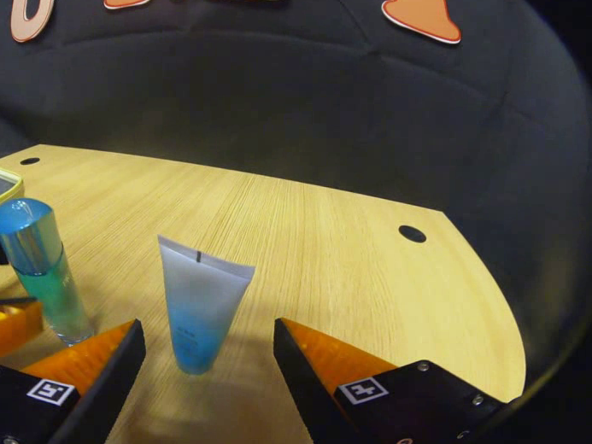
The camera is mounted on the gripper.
depth from camera for the surface at (95,150)
Measure in centimeters. A rough figure will do.
Answer:
Roughly 48 cm.
Where along the depth axis is the bottle located at (41,268), counting from the camera? Measure in centimeters. A rough figure will do.
Answer:
It's roughly 9 cm from the lens.
When you look at this picture and think about how far things are from the camera, which would you say is nearer, the surface at (337,23) or the surface at (297,169)?
Answer:
The surface at (337,23) is in front.
Distance from camera: which is greater, the surface at (357,21) or the surface at (389,206)?
Answer:
It's the surface at (389,206).
how far is the bottle located at (41,268) from the surface at (423,202) in real life
Measure in centimeters. A rough figure will do.
Answer:
Close to 58 cm.
What distance separates the surface at (297,169) from the surface at (95,150)? Measure in centimeters. A rough figure will do.
Answer:
Roughly 46 cm.
How far does the surface at (389,206) sit from the surface at (357,21)? Measure in centimeters. A rough figure will do.
Answer:
It comes to 36 cm.
